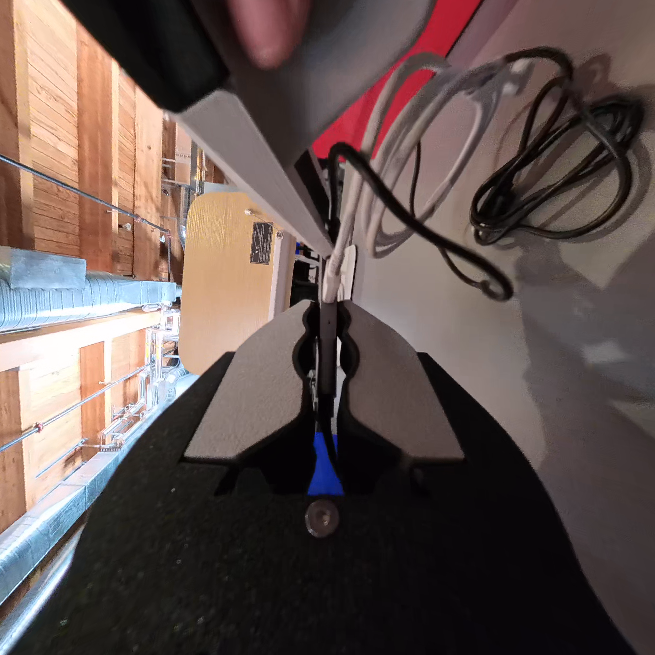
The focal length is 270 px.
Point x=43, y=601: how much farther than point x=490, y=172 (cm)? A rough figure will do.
241
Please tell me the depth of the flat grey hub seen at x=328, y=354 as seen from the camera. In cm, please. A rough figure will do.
10
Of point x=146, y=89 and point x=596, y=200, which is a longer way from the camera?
point x=596, y=200
